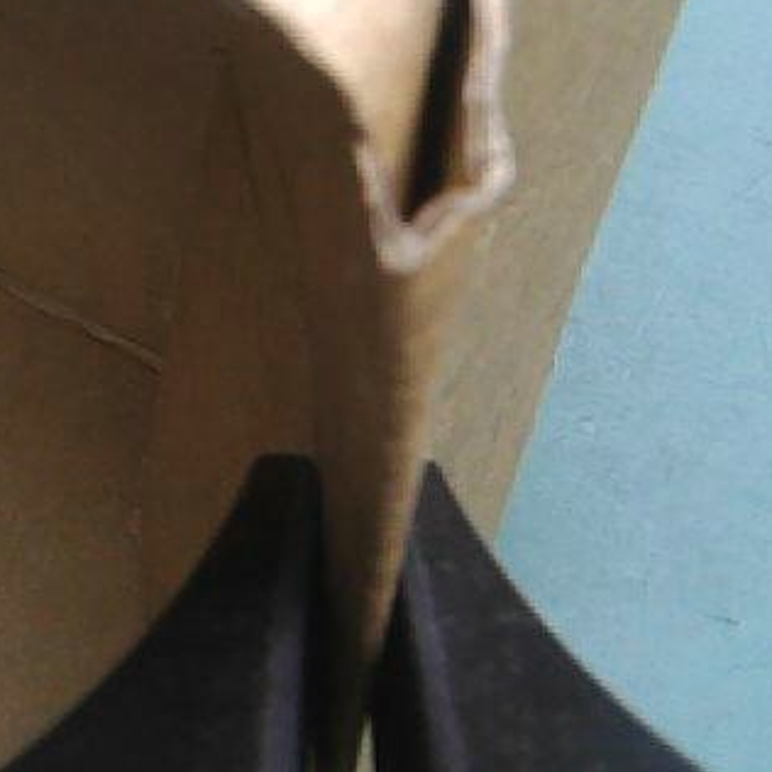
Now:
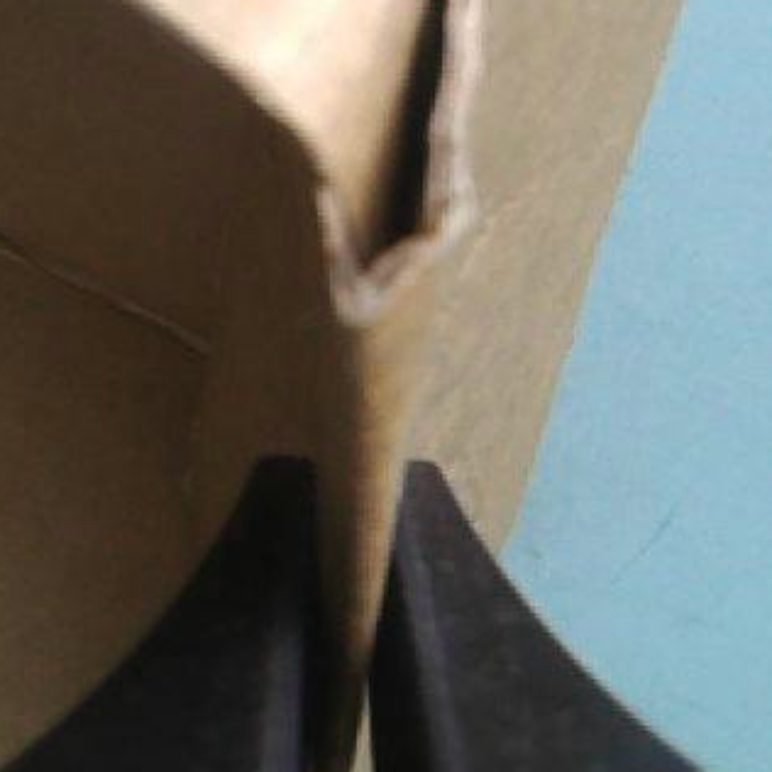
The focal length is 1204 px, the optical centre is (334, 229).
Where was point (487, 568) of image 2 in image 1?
on the gripper
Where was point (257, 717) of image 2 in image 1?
on the gripper
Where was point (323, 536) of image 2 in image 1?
on the gripper
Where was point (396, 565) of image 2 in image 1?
on the gripper
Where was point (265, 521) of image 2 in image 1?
on the gripper
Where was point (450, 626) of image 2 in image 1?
on the gripper
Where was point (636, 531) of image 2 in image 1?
out of view
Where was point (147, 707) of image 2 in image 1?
on the gripper
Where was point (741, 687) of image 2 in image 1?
out of view
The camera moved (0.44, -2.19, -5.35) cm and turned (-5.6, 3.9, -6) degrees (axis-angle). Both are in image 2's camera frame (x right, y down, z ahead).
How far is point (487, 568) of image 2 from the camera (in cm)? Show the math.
Match in image 1: it moves with the camera, so can't triangulate
Depth by eye ≈ 9.6 cm
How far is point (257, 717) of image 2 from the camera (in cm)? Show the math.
Match in image 1: it moves with the camera, so can't triangulate
Depth by eye ≈ 7.5 cm
